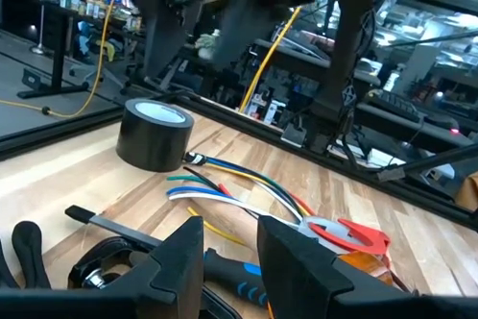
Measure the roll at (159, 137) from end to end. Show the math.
Physical size ≈ 9.8 cm
Edge pixels: (120, 128), (186, 144)
Apparent size = √((186 - 120)² + (144 - 128)²) = 68 px
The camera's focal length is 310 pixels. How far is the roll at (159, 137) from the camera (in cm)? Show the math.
Distance from the camera = focal length · physical size / apparent size = 310 · 9.8 / 68 = 44.7 cm
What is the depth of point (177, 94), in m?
0.80
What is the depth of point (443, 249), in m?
0.52
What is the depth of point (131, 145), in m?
0.44
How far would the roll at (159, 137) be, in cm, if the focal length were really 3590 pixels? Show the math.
Distance from the camera = focal length · physical size / apparent size = 3590 · 9.8 / 68 = 517.4 cm
